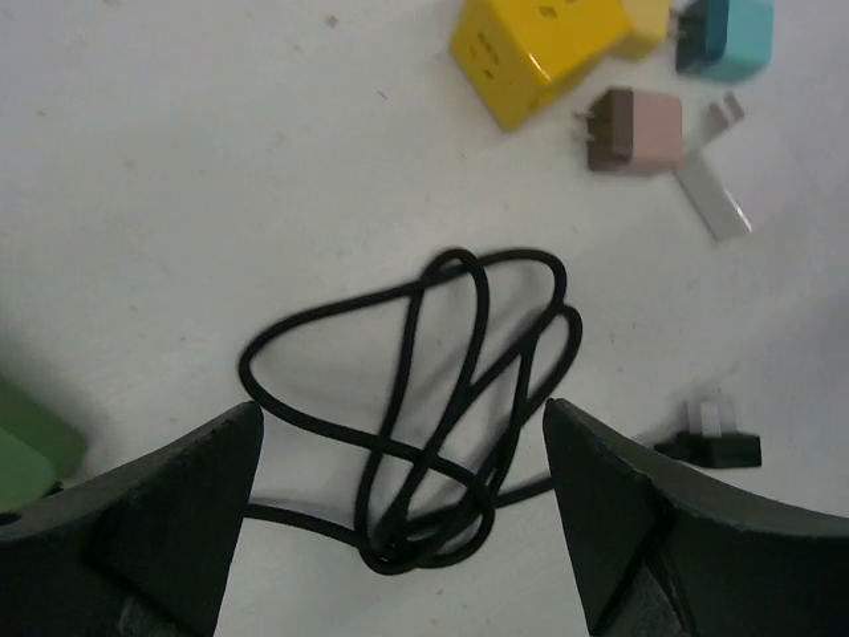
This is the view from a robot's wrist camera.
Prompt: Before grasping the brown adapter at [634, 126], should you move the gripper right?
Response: Yes.

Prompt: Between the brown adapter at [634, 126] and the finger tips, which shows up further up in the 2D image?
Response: The brown adapter at [634, 126].

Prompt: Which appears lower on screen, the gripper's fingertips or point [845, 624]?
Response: Point [845, 624].

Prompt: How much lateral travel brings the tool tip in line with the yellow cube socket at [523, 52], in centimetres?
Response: Right by 5.0 cm.

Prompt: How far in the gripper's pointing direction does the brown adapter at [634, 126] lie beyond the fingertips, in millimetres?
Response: 180 mm.

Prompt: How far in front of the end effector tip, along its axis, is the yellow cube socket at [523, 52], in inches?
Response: 6.5 in.

